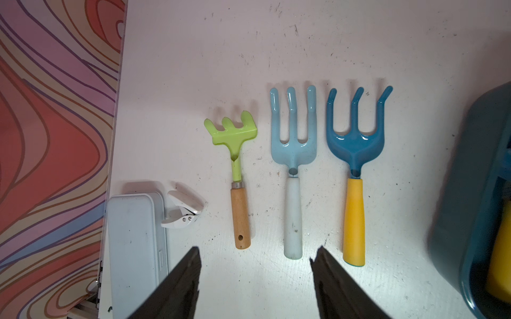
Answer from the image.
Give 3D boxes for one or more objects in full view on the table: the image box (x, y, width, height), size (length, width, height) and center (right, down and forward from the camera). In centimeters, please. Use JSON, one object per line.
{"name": "blue fork yellow handle", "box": [326, 86, 67, 180], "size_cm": [21.3, 7.4, 2.1], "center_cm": [12.5, 1.5, 23.4]}
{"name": "light blue garden fork", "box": [270, 85, 47, 174], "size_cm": [21.5, 6.3, 2.4], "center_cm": [5.5, 1.3, 24.7]}
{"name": "white clip", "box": [161, 190, 43, 39], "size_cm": [5.5, 5.0, 2.6], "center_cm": [-11.0, 7.5, 28.1]}

